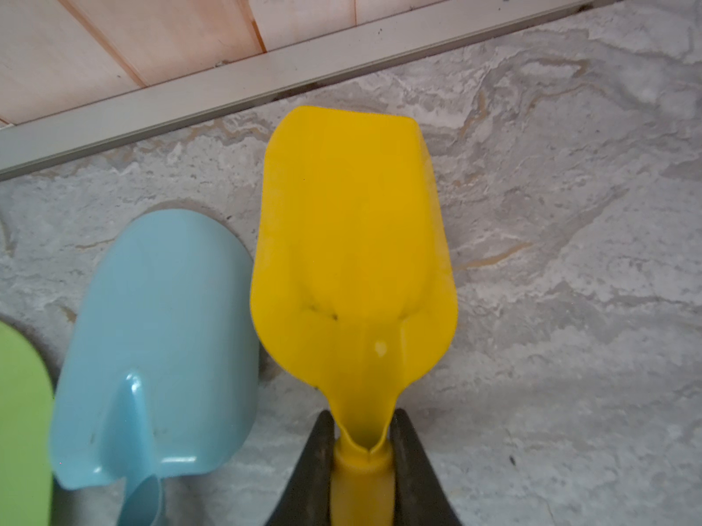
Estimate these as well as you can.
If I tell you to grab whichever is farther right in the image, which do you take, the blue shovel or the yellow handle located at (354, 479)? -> the yellow handle
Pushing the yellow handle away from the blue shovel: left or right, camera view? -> right
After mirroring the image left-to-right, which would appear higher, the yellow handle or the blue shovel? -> the blue shovel
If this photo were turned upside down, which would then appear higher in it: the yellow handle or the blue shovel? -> the yellow handle
